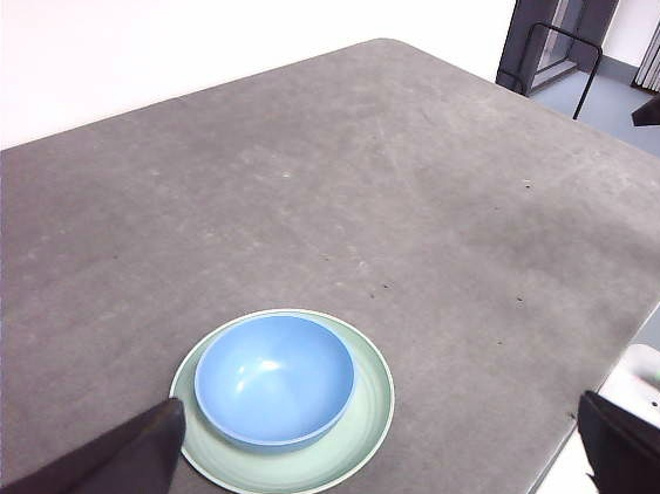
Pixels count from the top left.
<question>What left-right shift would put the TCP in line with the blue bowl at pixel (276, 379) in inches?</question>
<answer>4.2 inches to the left</answer>
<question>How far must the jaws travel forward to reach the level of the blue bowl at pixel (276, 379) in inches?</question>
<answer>About 13.6 inches</answer>
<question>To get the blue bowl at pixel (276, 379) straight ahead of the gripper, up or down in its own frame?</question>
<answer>Down</answer>
